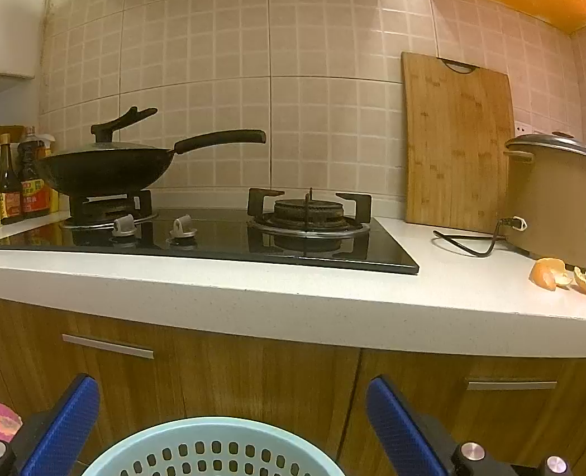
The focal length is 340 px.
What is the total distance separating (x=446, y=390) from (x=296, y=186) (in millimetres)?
660

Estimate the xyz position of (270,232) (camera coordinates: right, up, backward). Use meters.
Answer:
(-0.036, 0.009, -0.552)

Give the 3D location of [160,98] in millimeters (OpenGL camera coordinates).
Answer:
(-360, 415, -882)

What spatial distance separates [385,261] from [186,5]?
924 millimetres

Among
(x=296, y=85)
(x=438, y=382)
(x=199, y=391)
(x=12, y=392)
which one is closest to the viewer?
(x=438, y=382)

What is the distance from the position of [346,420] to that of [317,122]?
2.347 ft

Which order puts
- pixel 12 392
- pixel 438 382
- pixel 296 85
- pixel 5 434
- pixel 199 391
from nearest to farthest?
pixel 5 434 → pixel 438 382 → pixel 199 391 → pixel 12 392 → pixel 296 85

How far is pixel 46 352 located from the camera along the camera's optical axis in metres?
0.395

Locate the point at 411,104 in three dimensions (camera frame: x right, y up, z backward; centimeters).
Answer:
(30.6, 34.0, -79.2)

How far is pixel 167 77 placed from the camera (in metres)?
0.869

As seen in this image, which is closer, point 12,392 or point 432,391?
point 432,391

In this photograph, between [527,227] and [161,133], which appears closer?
[527,227]

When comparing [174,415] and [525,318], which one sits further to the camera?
[174,415]

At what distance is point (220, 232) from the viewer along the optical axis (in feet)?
1.777

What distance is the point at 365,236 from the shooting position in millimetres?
558

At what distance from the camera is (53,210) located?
921 mm

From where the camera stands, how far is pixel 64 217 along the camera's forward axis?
0.821 m

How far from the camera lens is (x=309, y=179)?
895mm

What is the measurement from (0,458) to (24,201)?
105.2 centimetres

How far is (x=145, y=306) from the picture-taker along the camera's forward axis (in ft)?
1.104

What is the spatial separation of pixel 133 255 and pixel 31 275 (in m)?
0.146

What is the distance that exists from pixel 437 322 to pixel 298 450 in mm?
200

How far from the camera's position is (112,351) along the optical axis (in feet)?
1.240
